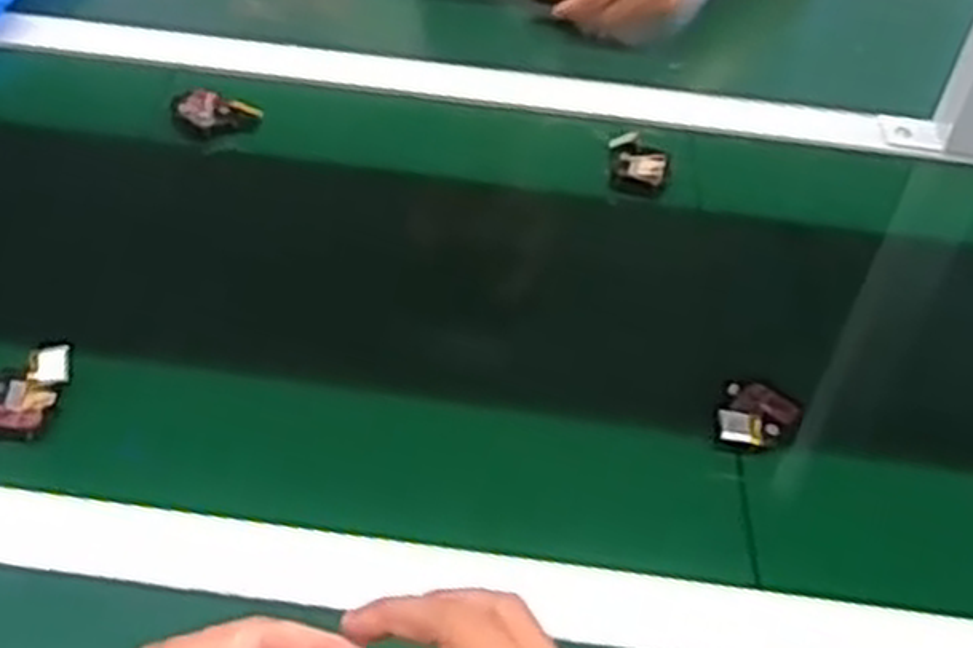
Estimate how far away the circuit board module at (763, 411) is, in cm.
65.0
